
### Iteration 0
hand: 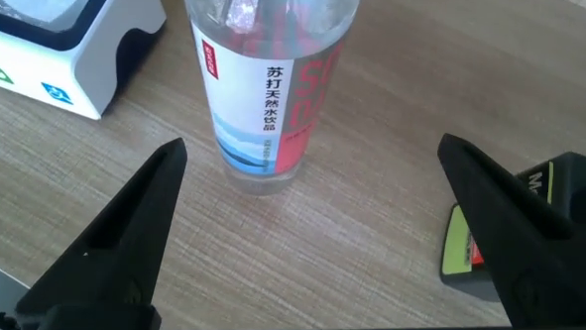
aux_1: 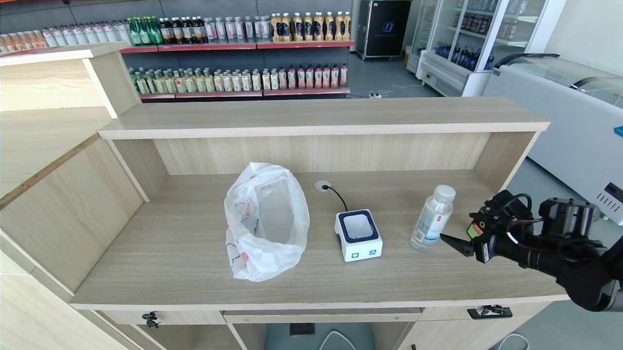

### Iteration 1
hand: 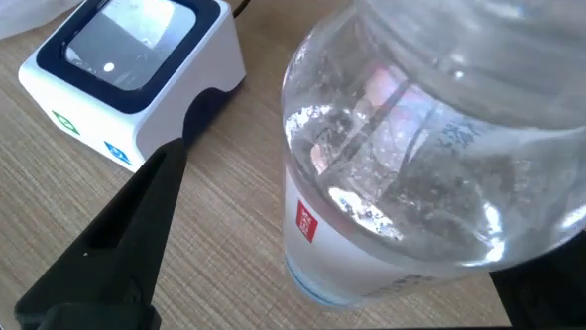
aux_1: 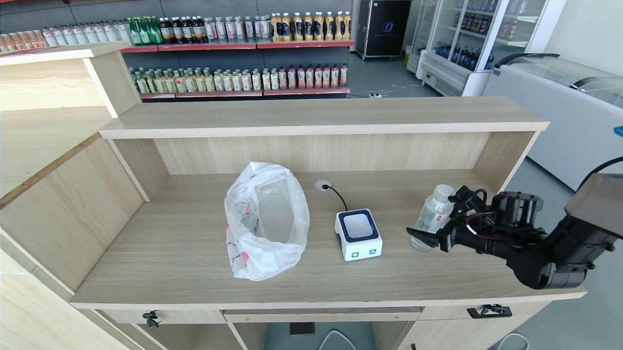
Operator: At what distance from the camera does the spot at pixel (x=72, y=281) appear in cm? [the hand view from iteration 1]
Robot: 6.6
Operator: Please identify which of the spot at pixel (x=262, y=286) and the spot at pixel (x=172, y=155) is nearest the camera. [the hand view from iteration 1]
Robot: spot at pixel (x=172, y=155)
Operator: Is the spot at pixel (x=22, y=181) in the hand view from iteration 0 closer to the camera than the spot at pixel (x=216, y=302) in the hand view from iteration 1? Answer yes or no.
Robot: No
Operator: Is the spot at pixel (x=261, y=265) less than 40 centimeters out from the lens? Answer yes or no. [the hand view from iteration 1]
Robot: Yes
